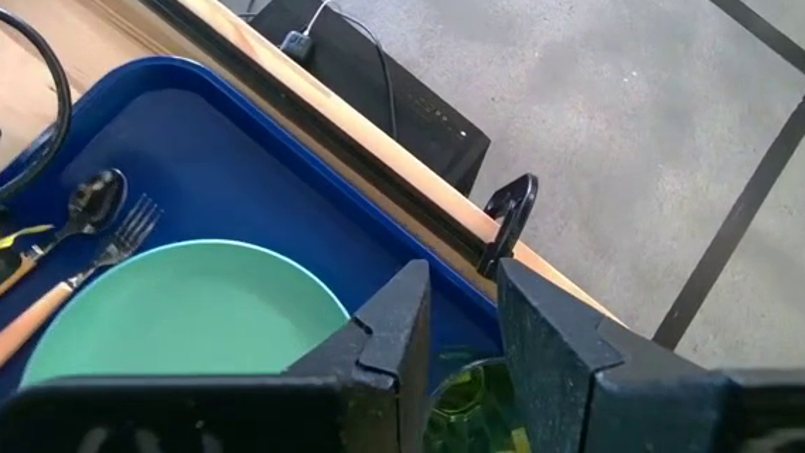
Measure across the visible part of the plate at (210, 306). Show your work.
Actual size ≈ 20.4 cm
Edges: (56, 316), (339, 301)
Apparent size = √((339 − 56)² + (316 − 301)²) = 283 px
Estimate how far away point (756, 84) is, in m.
1.48
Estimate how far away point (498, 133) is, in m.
1.35
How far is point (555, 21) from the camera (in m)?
1.43
